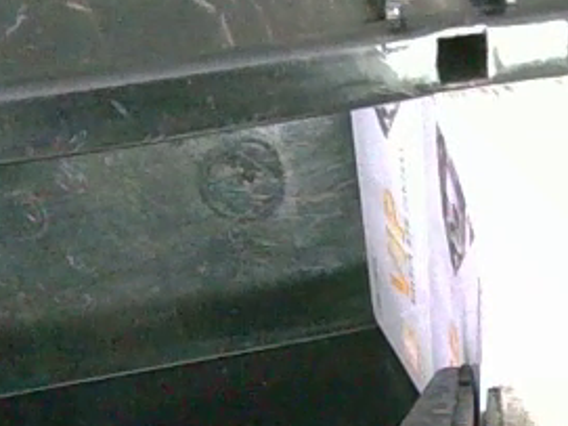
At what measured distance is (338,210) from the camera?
0.220 m

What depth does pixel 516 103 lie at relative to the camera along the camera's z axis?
145mm

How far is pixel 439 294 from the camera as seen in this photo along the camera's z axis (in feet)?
0.564

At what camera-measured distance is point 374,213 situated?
0.208 metres

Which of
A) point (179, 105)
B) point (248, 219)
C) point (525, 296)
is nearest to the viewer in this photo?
point (179, 105)

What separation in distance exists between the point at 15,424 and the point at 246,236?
7.1 cm

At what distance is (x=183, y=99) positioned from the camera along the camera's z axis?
0.391 ft

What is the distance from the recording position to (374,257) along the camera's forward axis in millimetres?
221

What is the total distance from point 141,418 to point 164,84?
12.8 cm

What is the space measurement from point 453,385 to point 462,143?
39 millimetres

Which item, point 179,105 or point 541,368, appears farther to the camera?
point 541,368

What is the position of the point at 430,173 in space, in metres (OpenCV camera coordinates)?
(0.026, -0.007, 0.160)

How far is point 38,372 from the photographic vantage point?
0.236m

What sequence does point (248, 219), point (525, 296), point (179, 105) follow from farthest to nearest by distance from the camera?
point (248, 219) > point (525, 296) > point (179, 105)

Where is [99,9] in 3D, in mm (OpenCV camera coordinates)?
(-27, -31, 154)

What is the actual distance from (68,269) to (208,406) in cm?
4.5

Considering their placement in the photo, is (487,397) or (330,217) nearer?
(487,397)

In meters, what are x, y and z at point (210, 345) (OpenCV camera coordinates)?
(-0.017, 0.034, 0.237)

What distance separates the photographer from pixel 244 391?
0.228 metres

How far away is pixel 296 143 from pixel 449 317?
61 mm

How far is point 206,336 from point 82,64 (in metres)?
0.114

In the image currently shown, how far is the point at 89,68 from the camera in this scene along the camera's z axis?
0.395 feet
